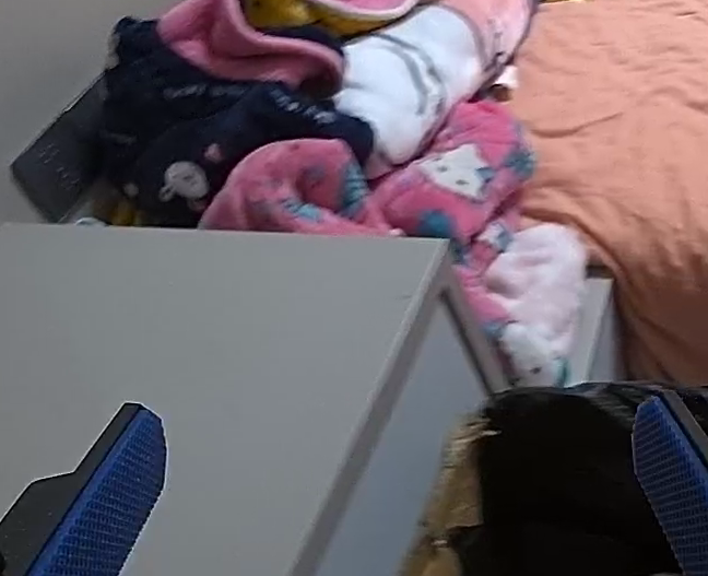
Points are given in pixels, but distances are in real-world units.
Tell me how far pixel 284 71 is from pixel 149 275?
23.0 centimetres

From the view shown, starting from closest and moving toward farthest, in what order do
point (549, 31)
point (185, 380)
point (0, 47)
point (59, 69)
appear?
point (185, 380)
point (0, 47)
point (59, 69)
point (549, 31)

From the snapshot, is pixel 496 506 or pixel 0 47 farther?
pixel 0 47

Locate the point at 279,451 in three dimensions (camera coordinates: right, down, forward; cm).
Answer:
(-3.4, 7.5, 29.9)

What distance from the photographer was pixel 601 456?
36.3 cm

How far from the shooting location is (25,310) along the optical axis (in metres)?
0.48

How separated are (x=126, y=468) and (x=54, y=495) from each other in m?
0.01

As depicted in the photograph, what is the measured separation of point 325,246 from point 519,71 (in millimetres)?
672

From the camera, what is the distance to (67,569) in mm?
80

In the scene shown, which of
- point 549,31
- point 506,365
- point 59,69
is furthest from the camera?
point 549,31

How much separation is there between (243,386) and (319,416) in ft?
0.17

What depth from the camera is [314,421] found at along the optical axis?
0.995ft

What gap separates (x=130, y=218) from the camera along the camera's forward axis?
684mm

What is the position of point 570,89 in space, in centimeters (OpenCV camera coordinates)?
(29.7, -27.1, 85.9)

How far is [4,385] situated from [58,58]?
393 millimetres

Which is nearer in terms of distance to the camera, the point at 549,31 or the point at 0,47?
the point at 0,47

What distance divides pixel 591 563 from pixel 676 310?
1.153 ft

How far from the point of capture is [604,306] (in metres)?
0.67

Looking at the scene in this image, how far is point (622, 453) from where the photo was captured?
355mm

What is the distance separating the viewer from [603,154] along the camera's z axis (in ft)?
2.45

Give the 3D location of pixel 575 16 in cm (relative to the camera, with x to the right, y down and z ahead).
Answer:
(35.9, -43.9, 98.9)

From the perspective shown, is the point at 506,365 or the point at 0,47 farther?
the point at 0,47

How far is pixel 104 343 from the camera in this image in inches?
16.10
